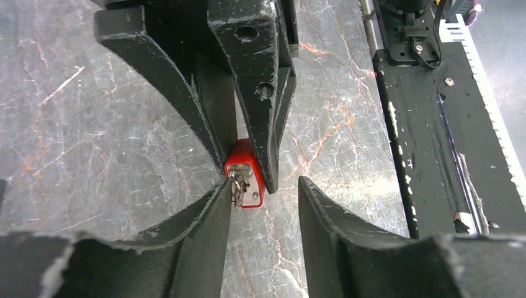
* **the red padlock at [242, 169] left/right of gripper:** left
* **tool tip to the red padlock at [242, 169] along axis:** 0.7 cm
